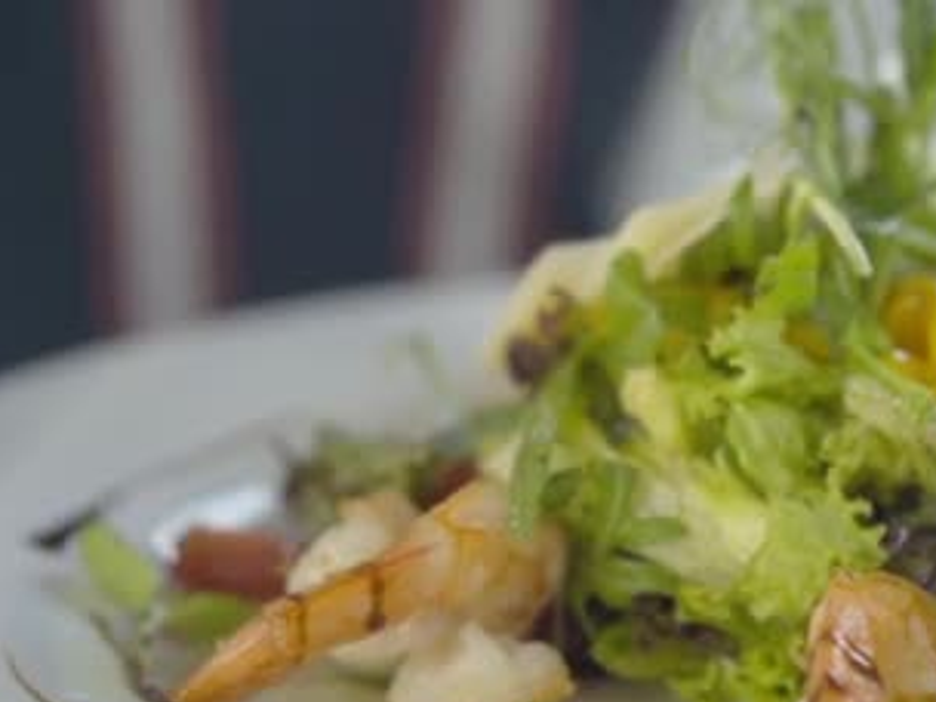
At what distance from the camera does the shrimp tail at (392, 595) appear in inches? About 19.3 inches.
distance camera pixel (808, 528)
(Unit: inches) It's 19.5 inches away.
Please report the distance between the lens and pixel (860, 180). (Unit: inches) The camera is 21.3 inches from pixel (860, 180).
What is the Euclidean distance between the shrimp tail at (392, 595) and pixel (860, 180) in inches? Close to 4.1 inches.
